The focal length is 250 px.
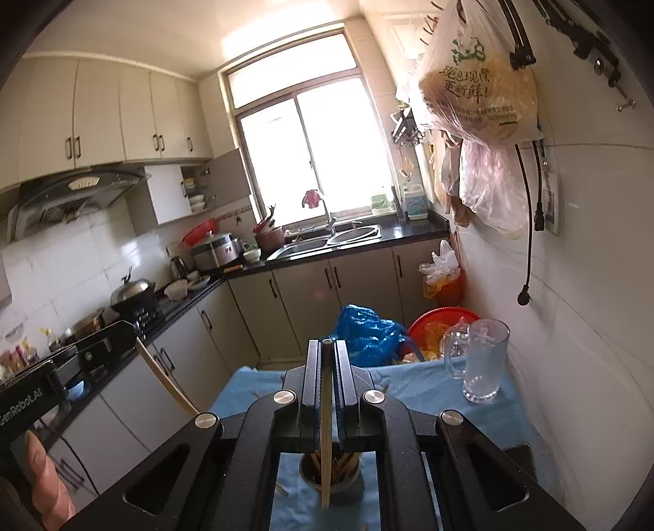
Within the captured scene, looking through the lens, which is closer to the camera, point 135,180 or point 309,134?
point 135,180

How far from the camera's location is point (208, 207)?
1947mm

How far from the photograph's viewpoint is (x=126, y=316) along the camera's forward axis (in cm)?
111.6

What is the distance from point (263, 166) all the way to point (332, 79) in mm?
962

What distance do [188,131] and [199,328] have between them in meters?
1.521

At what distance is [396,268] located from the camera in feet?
4.566

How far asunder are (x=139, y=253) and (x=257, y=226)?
0.942m

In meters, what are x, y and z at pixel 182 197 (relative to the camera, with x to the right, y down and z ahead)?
(-1.043, -0.637, 1.590)

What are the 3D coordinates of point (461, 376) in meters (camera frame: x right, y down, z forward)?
(0.280, 0.190, 0.426)

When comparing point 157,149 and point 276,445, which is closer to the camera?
point 276,445

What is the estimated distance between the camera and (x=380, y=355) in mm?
728

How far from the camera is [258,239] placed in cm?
185.4

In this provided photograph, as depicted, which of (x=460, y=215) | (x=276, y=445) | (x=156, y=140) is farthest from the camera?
(x=156, y=140)

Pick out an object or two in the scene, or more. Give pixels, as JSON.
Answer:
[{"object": "phone", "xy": [519, 454]}, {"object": "glass mug", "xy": [484, 364]}]

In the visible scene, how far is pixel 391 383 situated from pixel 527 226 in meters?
0.477

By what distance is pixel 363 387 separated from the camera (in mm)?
88

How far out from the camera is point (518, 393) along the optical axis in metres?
0.351

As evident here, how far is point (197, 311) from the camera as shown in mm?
1322
